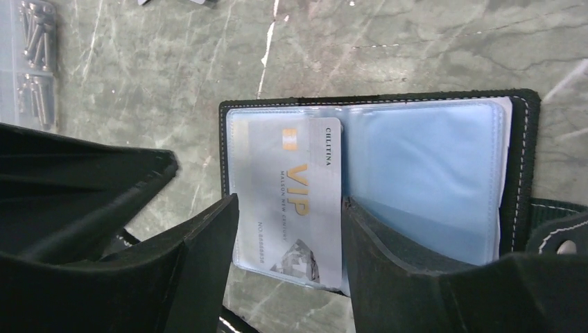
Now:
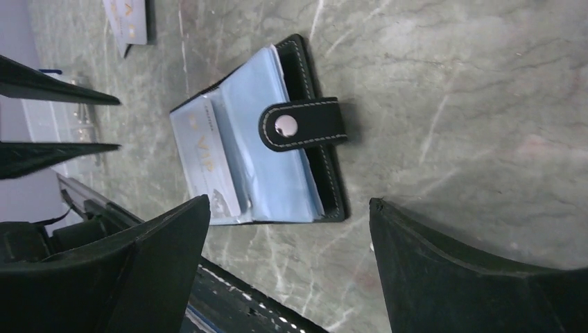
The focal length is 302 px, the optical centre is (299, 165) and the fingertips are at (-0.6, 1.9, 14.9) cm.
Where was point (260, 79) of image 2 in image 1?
[460, 141]
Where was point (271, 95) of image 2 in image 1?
[476, 170]
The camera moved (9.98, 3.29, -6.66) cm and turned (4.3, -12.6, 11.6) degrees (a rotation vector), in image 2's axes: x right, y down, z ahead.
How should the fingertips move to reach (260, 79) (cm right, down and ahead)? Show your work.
Match in image 1: (460, 141)
Lens distortion: small
Without the rotation = (460, 141) rotated by (-4.3, 12.6, -11.6) degrees = (548, 118)
Shift in x = 548 − 260 = 288 px
Pixels from centre = 548 − 299 = 249 px
Depth = (focal length × move right − pixels from centre × move ahead) / shift = (302 × 9.98 − 249 × (-6.66)) / 288 = (3013.96 − (-1658.34)) / 288 = 4672.3 / 288 = 16.2 cm
Right of the camera = (x − centre x) × depth / focal length = (260 − 299) × 16.2 / 302 = -2.1 cm
Down from the camera = (y − centre y) × depth / focal length = (79 − 165) × 16.2 / 302 = -4.6 cm
Offset = (right, down, depth) − fingertips = (-2.1, -4.6, 16.2) − (-0.6, 1.9, 14.9) = (-1.5, -6.5, 1.3) cm
If I closed now, would that point be between the fingertips? no
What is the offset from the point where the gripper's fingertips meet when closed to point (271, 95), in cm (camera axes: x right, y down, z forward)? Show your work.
Match in image 1: (476, 170)
Lens distortion: small
Without the rotation = (476, 170) rotated by (-4.3, 12.6, -11.6) degrees = (579, 146)
Shift in x = 579 − 271 = 308 px
Pixels from centre = 579 − 299 = 280 px
Depth = (focal length × move right − pixels from centre × move ahead) / shift = (302 × 9.98 − 280 × (-6.66)) / 308 = (3013.96 − (-1864.8)) / 308 = 4878.76 / 308 = 15.8 cm
Right of the camera = (x − centre x) × depth / focal length = (271 − 299) × 15.8 / 302 = -1.5 cm
Down from the camera = (y − centre y) × depth / focal length = (95 − 165) × 15.8 / 302 = -3.7 cm
Offset = (right, down, depth) − fingertips = (-1.5, -3.7, 15.8) − (-0.6, 1.9, 14.9) = (-0.9, -5.6, 0.9) cm
If I closed now, would that point be between the fingertips? no
